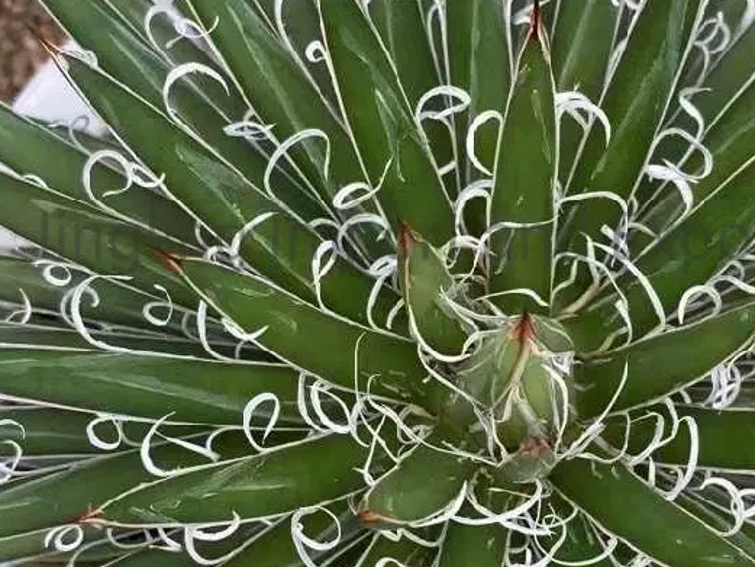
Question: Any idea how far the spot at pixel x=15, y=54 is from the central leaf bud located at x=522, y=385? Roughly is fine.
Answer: My estimate is 29cm.

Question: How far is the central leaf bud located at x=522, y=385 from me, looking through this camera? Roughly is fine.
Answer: Approximately 38cm.

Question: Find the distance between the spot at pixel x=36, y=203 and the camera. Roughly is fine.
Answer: It's roughly 41cm from the lens.

